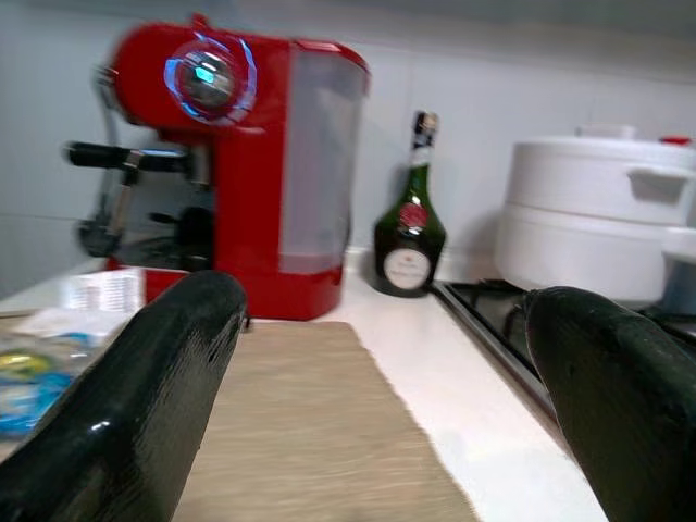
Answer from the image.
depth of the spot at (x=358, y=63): 45.4 cm
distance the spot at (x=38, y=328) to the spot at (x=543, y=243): 50.4 cm
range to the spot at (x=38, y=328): 37.6 cm
